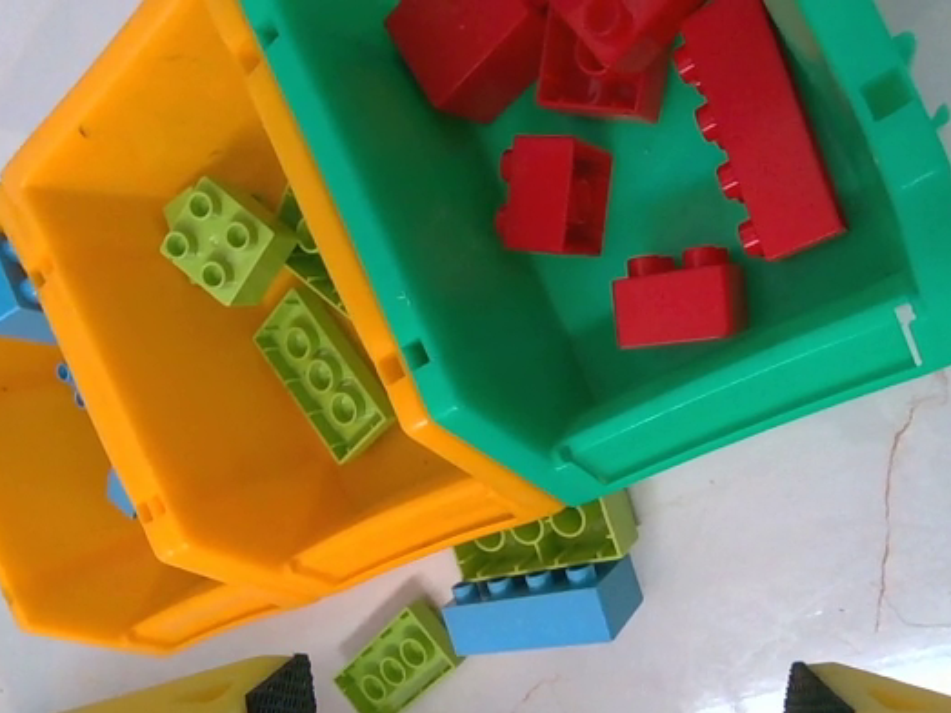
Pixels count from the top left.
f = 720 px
Horizontally, is the gripper to the left or right of the green rectangular plastic bin at (504,331) in the frame?
right
Picture-wise, does getting the green rectangular plastic bin at (504,331) to the blue lego at (573,604) require moving it down or up?
down
In the picture, would the lime green lego at (315,359) be moved right or left to get to the green rectangular plastic bin at (504,331)?
right
From the camera's view, to reach the lime green lego at (315,359), which way must the blue lego at (573,604) travel horizontally?
left
Using the lime green lego at (315,359) as the anchor, which vertical direction in the image is the blue lego at (573,604)? Answer up or down.
down
